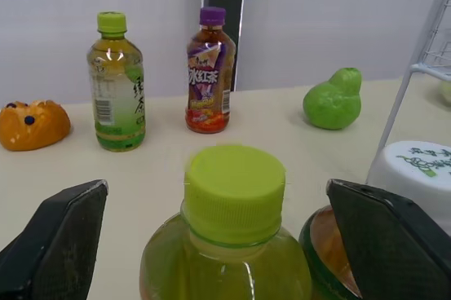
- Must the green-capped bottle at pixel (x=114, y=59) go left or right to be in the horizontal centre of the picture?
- right
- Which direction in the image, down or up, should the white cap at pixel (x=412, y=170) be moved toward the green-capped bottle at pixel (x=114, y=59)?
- up
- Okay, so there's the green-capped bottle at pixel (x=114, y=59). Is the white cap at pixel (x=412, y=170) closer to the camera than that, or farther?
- closer
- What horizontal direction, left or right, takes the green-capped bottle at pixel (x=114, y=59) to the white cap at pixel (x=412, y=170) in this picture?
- right
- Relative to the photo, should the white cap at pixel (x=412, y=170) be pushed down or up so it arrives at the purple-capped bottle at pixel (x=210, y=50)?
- up
